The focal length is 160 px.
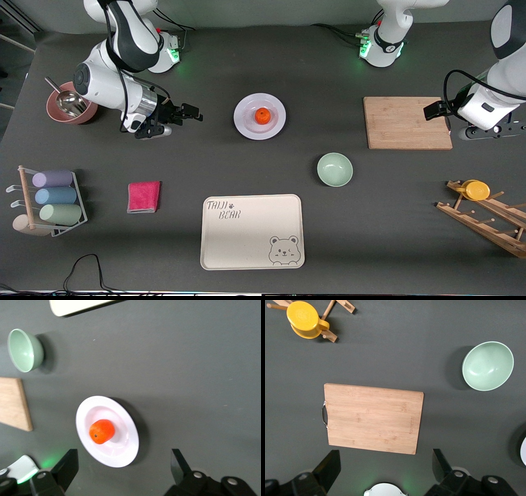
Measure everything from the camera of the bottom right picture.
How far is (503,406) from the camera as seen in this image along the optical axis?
51.5 centimetres

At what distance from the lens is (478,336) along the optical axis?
0.454 metres

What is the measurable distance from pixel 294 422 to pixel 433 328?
58.8 centimetres

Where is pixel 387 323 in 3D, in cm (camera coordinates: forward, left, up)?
(45.9, 2.8, 22.3)

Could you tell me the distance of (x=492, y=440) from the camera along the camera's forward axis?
0.557 m

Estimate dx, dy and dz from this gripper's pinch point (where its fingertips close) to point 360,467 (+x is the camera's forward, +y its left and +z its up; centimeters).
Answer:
(47.1, 13.7, -21.3)

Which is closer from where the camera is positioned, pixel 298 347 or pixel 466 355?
pixel 466 355

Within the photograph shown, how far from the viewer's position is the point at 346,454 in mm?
618

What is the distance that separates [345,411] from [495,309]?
54.7 centimetres

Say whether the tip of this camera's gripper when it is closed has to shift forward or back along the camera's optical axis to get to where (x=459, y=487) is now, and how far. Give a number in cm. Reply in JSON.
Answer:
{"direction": "back", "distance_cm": 7.3}

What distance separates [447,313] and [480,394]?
0.882ft

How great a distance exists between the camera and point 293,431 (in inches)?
23.74

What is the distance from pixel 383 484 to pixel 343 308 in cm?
64.7

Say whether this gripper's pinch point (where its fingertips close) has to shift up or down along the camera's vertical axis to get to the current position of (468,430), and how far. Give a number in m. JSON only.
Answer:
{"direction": "down", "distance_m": 0.045}

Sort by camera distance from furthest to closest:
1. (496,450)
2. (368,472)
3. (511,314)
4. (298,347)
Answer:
(368,472) > (496,450) > (298,347) > (511,314)

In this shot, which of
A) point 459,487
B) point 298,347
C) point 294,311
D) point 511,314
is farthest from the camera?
point 298,347

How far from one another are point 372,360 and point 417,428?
0.900ft

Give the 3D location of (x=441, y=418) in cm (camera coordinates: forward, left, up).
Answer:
(54.3, -15.3, -6.5)

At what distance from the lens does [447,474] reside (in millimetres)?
112

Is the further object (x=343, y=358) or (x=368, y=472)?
(x=368, y=472)

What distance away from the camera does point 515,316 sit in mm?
432

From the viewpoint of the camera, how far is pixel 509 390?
0.497 meters

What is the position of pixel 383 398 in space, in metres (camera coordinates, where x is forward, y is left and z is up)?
(0.521, 0.044, 0.004)

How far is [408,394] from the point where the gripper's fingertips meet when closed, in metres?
0.360

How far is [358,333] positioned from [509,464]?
0.698 m

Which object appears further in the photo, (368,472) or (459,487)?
(368,472)

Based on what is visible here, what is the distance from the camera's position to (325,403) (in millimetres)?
543
